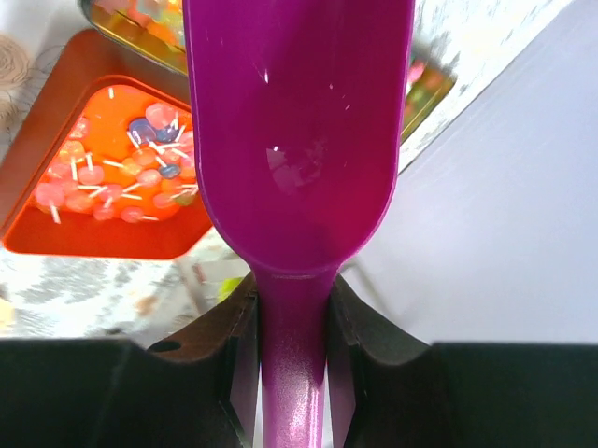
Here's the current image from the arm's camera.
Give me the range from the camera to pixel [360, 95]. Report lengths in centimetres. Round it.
Approx. 10 cm.
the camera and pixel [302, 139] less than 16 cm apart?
Yes.
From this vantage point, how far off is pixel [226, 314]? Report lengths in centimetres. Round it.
Approx. 9 cm.
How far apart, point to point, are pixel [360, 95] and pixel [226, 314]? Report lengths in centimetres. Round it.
Approx. 7 cm.
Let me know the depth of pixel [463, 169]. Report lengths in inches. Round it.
Approx. 25 in.
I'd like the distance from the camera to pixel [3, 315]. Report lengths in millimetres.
Approx. 449 mm.
